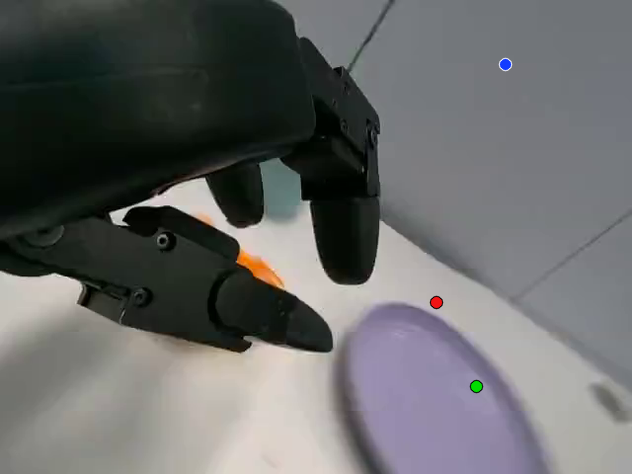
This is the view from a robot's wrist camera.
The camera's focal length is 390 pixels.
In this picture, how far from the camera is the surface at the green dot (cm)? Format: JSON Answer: {"result_cm": 37.2}
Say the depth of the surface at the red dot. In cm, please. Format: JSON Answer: {"result_cm": 45.4}
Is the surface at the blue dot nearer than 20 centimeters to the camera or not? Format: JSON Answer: {"result": false}
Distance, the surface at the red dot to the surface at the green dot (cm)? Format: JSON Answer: {"result_cm": 10.8}
